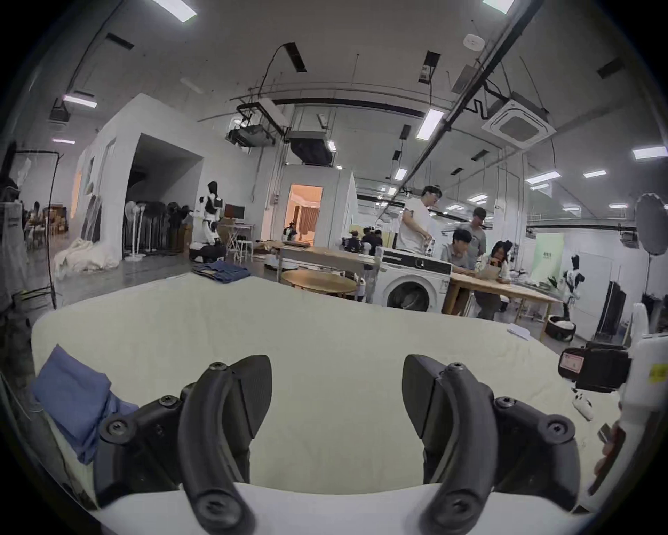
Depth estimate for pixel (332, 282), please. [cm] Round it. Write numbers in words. one hundred ninety-two centimetres
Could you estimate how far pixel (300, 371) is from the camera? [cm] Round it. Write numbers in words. forty centimetres
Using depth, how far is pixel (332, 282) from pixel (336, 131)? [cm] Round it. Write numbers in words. seven hundred twenty-six centimetres
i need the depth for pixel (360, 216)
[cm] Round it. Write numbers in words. eight hundred eighty-one centimetres
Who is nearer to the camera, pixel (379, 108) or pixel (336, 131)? pixel (379, 108)
